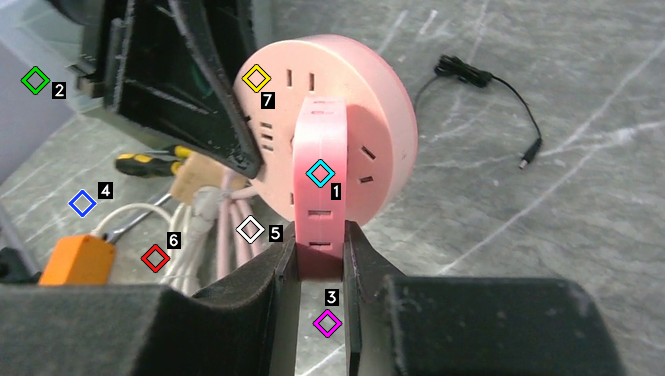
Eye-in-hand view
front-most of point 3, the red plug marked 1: The red plug marked 1
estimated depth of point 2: 55.5 cm
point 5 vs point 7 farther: Point 5
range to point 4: 46.6 cm
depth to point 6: 37.7 cm
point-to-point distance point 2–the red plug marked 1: 68.9 cm
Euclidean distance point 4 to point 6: 18.4 cm
